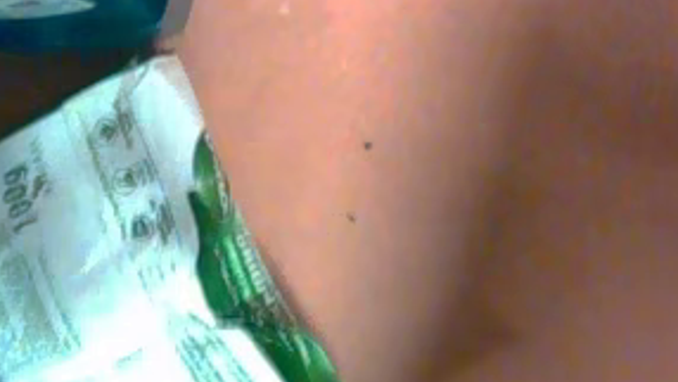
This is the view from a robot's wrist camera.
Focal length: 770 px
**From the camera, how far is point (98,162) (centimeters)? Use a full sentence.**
The distance between the lens and point (98,162) is 12.4 centimetres.

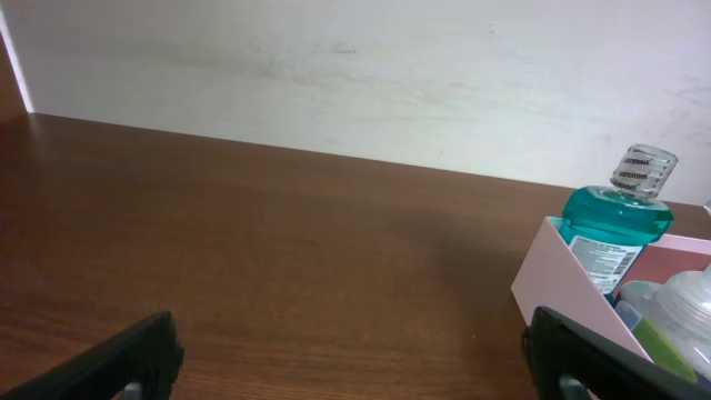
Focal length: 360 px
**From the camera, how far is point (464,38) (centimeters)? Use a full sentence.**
The distance between the lens and point (464,38) is 53.0 centimetres.

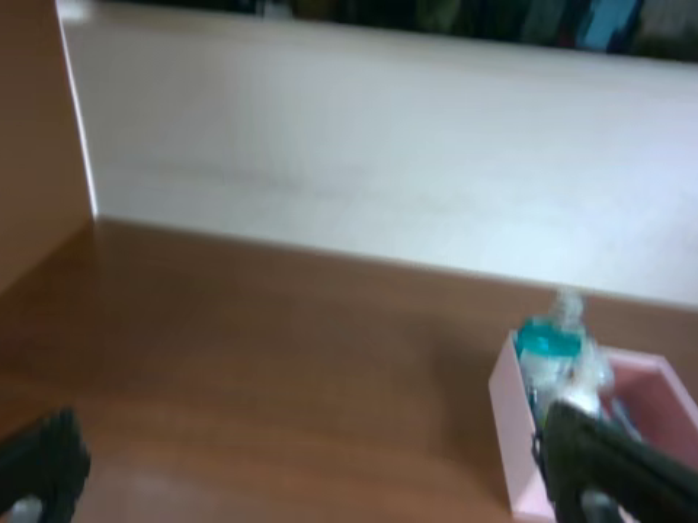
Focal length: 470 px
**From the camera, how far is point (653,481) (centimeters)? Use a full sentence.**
The distance between the lens and point (653,481) is 6.7 centimetres.

